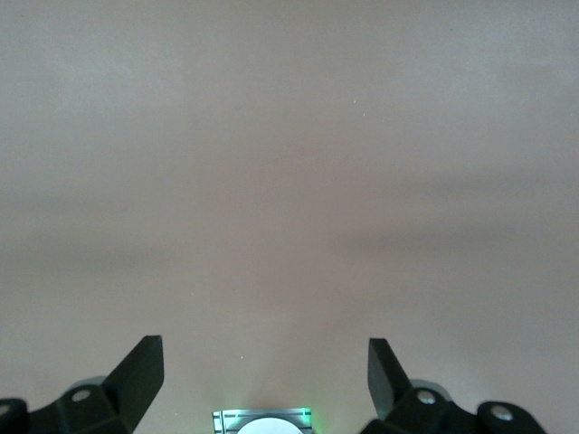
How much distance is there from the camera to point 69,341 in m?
0.632

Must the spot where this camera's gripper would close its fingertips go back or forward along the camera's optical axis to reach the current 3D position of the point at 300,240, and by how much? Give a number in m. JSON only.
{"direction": "forward", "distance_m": 0.416}

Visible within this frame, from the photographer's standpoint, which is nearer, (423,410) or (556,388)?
(423,410)

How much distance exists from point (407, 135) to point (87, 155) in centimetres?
49.2

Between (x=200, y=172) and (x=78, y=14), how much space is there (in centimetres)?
26.7

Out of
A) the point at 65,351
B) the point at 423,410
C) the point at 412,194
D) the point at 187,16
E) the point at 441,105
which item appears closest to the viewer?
the point at 423,410

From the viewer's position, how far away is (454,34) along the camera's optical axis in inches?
19.39

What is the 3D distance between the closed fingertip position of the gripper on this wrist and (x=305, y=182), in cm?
40.6

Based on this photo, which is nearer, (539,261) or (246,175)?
(246,175)

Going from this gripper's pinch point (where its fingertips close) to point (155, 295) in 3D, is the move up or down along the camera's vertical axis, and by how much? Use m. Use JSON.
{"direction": "down", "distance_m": 0.074}

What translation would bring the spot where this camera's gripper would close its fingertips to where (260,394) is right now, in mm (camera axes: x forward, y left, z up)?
(509, 50, -281)

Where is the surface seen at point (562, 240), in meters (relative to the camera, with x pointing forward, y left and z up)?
(0.585, -0.457, -0.037)

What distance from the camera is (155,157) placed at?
0.537 meters

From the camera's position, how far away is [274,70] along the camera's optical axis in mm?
503

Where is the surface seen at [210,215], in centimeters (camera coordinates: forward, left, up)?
(56.6, 13.1, 0.4)

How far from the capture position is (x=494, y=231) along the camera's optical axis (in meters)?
0.580

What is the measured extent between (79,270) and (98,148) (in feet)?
0.705

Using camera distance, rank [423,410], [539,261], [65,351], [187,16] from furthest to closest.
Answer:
[65,351] > [539,261] > [187,16] > [423,410]

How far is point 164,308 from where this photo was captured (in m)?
0.615

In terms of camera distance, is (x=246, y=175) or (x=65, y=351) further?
(x=65, y=351)

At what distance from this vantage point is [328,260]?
591mm

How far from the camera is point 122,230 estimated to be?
22.47 inches

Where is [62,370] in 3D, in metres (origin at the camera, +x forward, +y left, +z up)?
(0.650, 0.429, -0.285)

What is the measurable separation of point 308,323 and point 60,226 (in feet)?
1.467

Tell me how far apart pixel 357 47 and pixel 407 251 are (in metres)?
0.330

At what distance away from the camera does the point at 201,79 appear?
505 mm

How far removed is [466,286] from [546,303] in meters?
0.156
